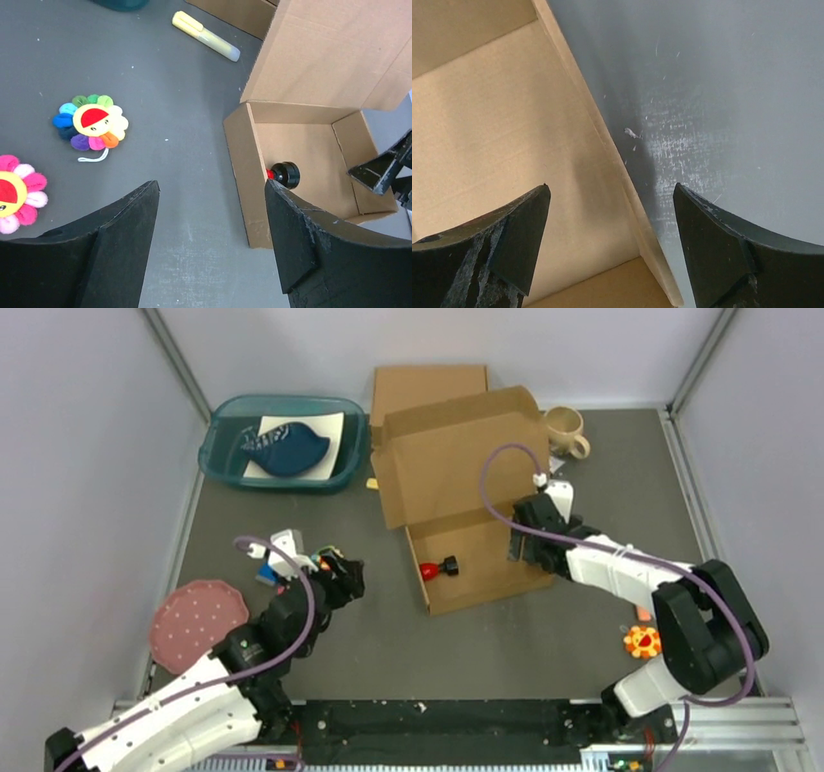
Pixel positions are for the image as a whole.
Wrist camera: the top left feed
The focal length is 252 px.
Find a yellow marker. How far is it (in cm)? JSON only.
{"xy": [206, 43], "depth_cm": 39.4}
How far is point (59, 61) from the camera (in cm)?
28.5
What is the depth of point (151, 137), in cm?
31.0
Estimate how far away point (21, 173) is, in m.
0.222
